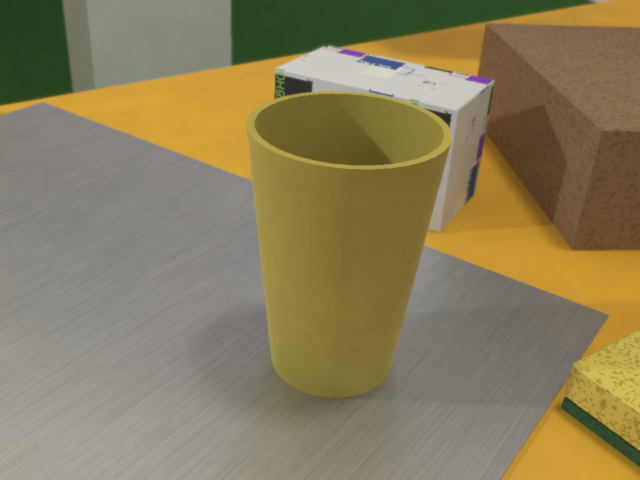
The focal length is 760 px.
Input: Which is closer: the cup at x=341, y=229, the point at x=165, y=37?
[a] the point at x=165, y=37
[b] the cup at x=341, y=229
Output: b
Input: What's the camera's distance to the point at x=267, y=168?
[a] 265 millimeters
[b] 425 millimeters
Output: a
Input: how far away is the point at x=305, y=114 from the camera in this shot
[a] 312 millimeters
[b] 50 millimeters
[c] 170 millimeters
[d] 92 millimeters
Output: a
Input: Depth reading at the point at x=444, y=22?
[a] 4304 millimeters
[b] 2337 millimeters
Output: a
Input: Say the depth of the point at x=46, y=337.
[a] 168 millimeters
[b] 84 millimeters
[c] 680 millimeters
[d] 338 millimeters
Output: d
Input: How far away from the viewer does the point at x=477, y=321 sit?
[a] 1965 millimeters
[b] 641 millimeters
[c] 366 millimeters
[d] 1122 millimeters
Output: c
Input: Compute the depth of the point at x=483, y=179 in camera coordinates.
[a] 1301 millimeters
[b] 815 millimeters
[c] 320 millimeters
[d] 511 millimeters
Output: d
